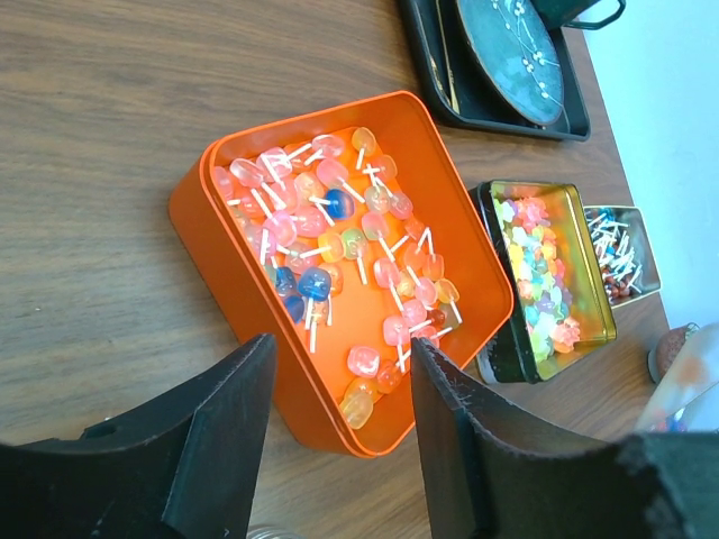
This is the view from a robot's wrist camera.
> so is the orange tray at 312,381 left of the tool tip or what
yes
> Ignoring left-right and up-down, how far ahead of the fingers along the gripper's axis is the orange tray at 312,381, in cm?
2.5 centimetres
